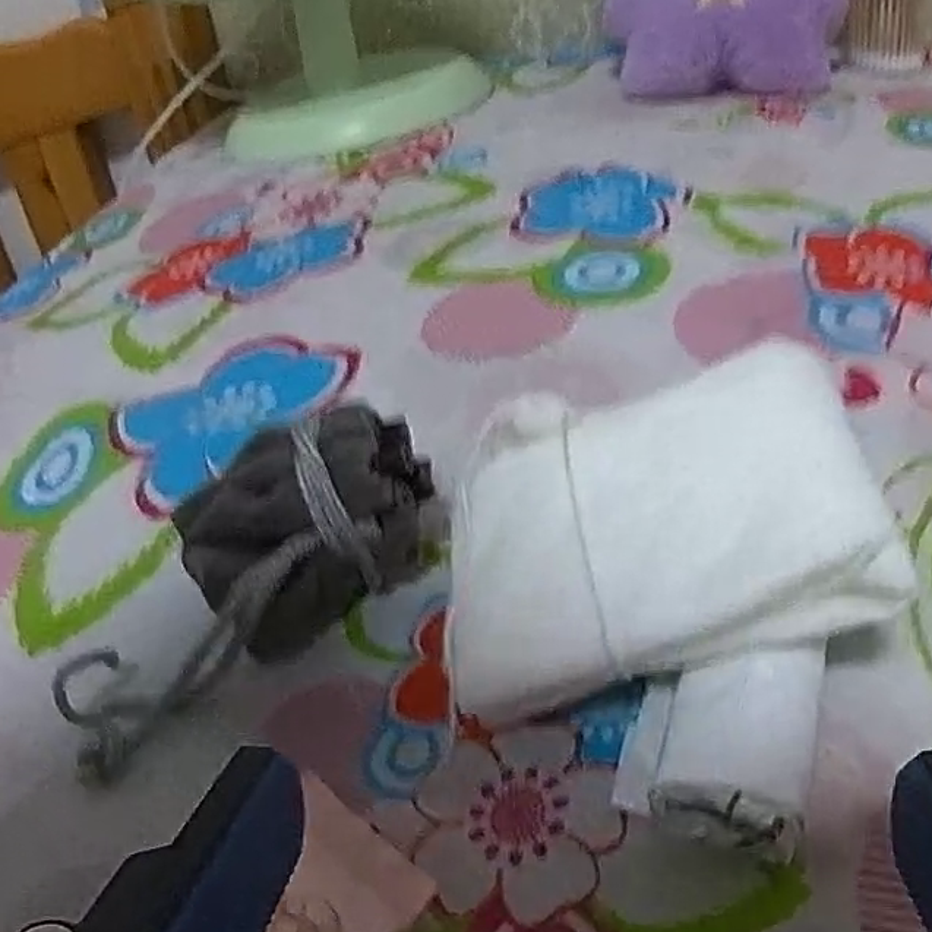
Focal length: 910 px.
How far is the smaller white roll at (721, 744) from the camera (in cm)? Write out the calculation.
Real size ≈ 3.2 cm
Edge pixels: (701, 834), (742, 654)
Size in pixels = √((742 - 701)² + (834 - 654)²) = 185 px
Distance from the camera = focal length · real size / size in pixels = 910 · 3.2 / 185 = 15.7 cm
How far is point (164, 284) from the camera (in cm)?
36.4
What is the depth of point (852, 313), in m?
0.279
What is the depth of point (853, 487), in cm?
15.4
